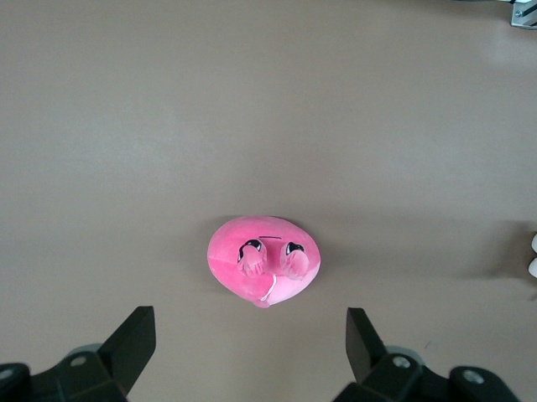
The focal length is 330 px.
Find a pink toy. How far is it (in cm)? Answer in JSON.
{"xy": [262, 257], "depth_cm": 45.0}
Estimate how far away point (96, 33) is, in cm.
58.3
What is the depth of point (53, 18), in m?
0.577
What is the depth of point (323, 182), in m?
0.630
